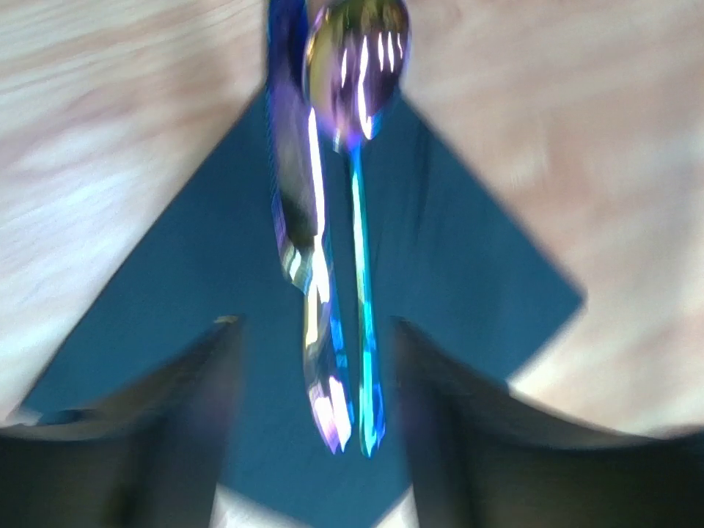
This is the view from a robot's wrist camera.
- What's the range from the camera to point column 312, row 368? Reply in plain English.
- Measured from the camera, point column 312, row 368 is 0.224 m away.
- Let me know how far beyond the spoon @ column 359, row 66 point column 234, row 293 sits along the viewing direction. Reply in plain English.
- The depth of point column 234, row 293 minus the depth of the spoon @ column 359, row 66 comes out to 0.037 m.
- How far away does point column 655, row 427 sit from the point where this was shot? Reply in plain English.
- From the lens, point column 655, row 427 is about 0.321 m away.
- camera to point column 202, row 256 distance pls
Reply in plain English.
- Measured from the camera, point column 202, row 256 is 0.187 m away.
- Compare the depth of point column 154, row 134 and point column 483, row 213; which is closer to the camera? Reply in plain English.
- Of point column 154, row 134 and point column 483, row 213, the one in front from the camera's view is point column 154, row 134.
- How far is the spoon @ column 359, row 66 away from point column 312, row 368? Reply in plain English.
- A string stretched from the spoon @ column 359, row 66 to point column 312, row 368 would measure 0.134 m.
